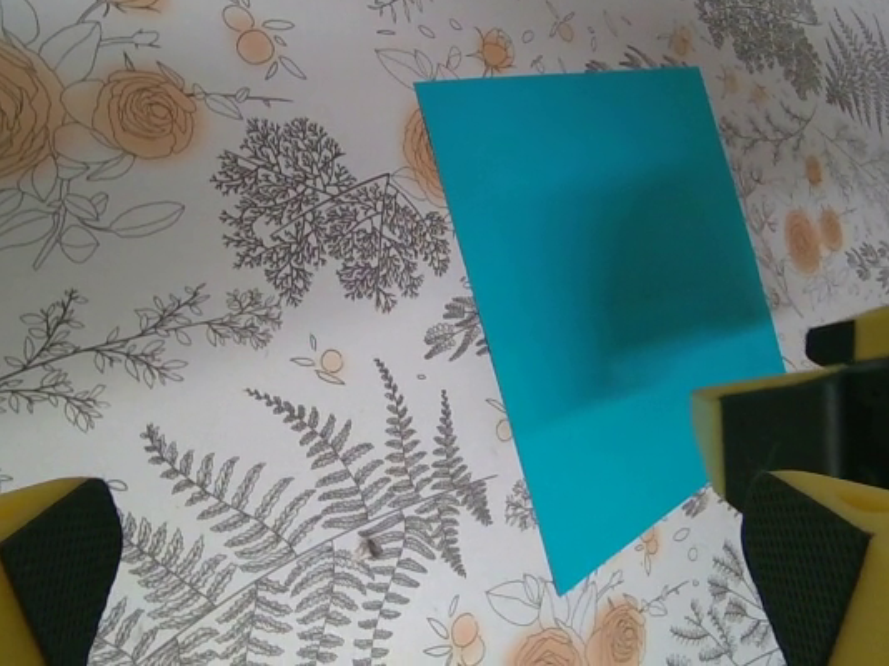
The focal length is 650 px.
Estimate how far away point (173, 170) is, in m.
0.18
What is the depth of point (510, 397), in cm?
24.0
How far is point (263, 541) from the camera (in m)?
0.18
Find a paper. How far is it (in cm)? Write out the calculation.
Position in the image: (603, 237)
Edge pixels: (557, 78), (677, 502)
Span in the image = √((677 − 557)² + (502 − 78)²) = 441 px
Actual span ≈ 19.4 cm
Distance = focal length × actual span ÷ span in the image = 650 × 19.4 ÷ 441 = 28.6 cm
